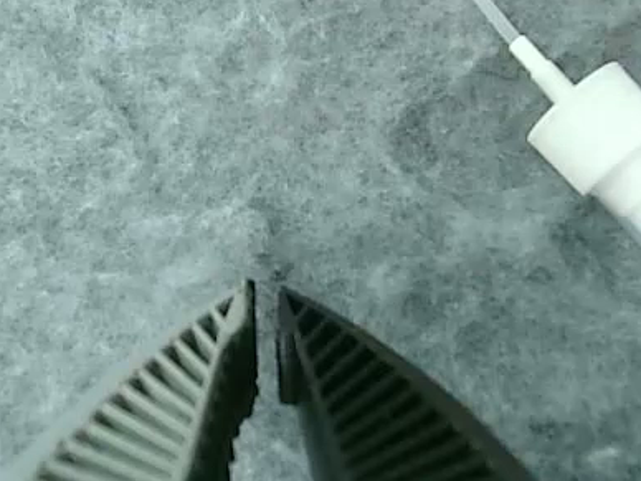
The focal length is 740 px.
**Question:** Determine whether pixel (517, 185) or pixel (339, 470) is closer to the camera. Reply in plain English.
**Answer:** Pixel (339, 470) is in front.

**Question:** depth of pixel (270, 111)
Reply in plain English.
**Answer:** Roughly 6.2 inches from the viewpoint.

**Question:** Guess how far pixel (199, 458) is from the lens. Reply in plain English.
**Answer:** That's 3.8 inches.

**Question:** need distance pixel (522, 200) to pixel (270, 111)
Reply in plain English.
**Answer:** I'd say 2.2 inches.

